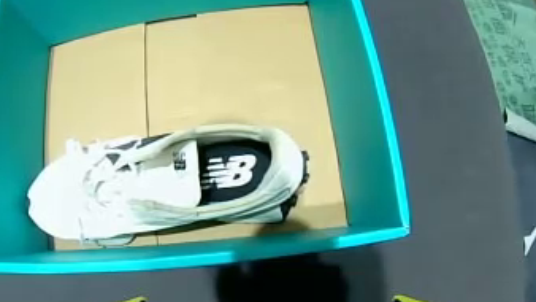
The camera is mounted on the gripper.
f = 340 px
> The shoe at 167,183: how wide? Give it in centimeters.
8.0 centimeters
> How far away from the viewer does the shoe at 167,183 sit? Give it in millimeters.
269 millimeters
